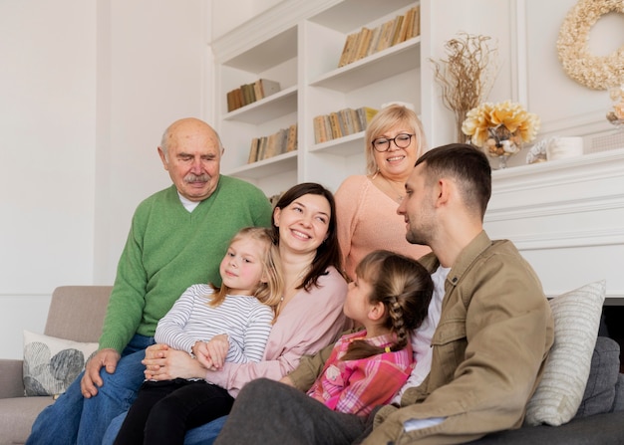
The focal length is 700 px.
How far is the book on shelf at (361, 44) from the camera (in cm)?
442.2
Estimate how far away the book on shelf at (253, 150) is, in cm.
536.5
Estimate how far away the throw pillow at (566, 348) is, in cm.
146.6
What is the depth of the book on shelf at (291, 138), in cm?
494.9
